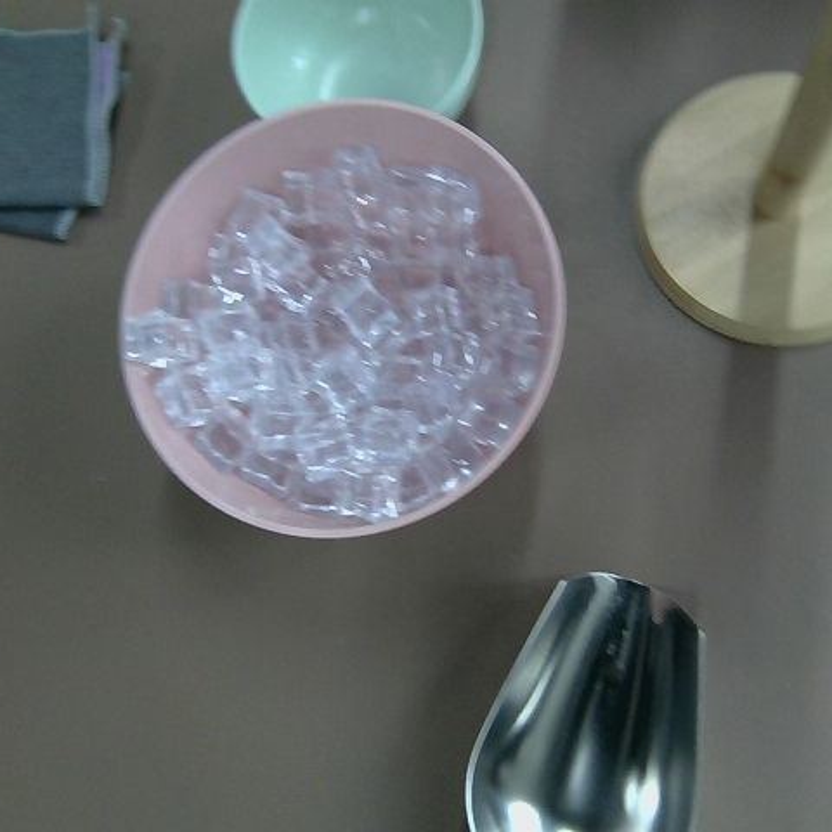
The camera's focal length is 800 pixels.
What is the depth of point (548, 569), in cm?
40.8
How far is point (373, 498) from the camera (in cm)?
35.4
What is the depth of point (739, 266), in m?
0.418
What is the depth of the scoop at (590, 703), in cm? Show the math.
True size ~ 9.0 cm
Opposite edges: (494, 700), (700, 707)
Apparent size = sqrt((700 - 494)**2 + (707 - 700)**2) = 206 px
Distance from the camera = focal length * true size / apparent size = 800 * 9.0 / 206 = 35.0 cm
